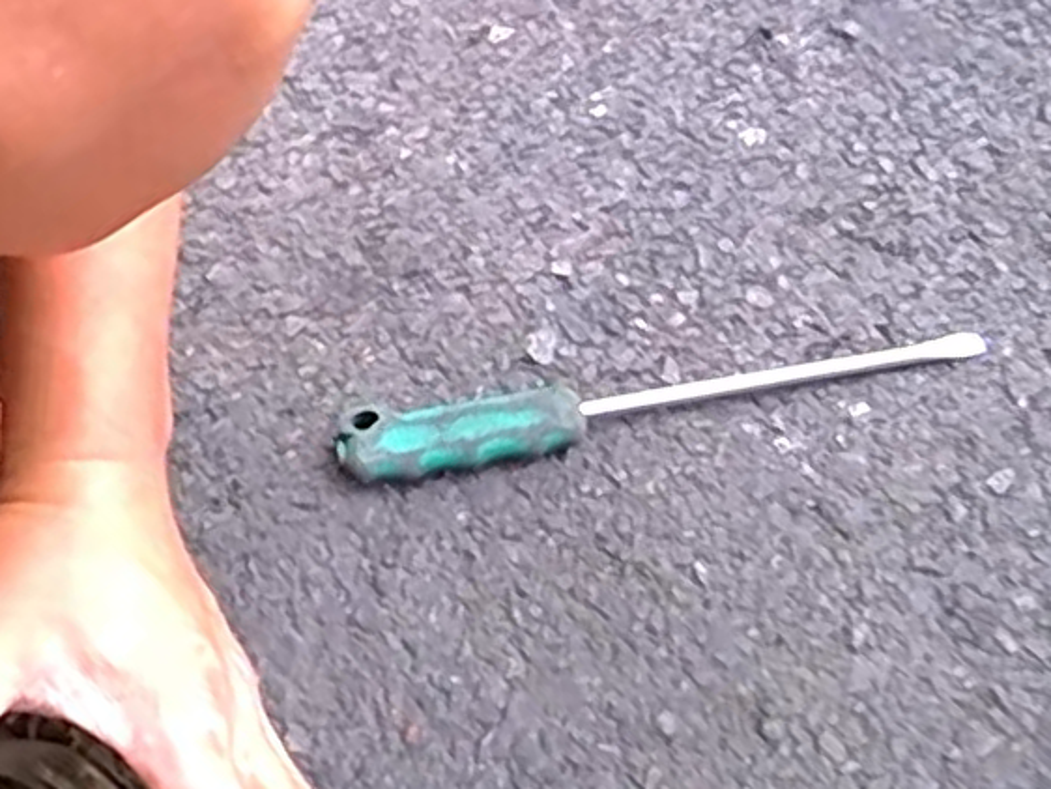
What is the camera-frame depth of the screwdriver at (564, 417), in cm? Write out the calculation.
Opposite edges: (334, 433), (978, 355)
Physical span across the view ~ 26.6 cm
Apparent span = sqrt((978 - 334)**2 + (433 - 355)**2) = 649 px
Focal length ~ 1110 px
Depth = focal length * physical span / apparent span = 1110 * 26.6 / 649 = 45.5 cm
